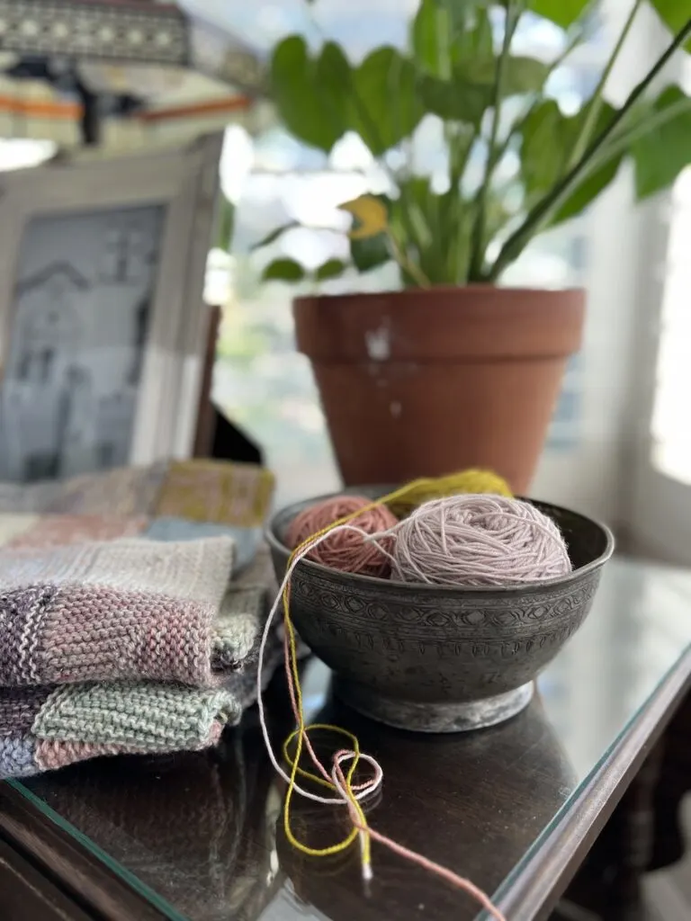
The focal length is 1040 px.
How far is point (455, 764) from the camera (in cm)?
45.7
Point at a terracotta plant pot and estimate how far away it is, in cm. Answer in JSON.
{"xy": [440, 376], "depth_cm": 64.5}
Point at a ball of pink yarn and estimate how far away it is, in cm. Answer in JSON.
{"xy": [478, 542], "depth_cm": 44.5}
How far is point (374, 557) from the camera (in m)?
0.477
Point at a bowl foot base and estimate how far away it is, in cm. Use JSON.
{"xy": [433, 712], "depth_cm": 47.7}
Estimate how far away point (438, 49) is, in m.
0.723
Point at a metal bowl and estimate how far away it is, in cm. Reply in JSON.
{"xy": [442, 630], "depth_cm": 42.6}
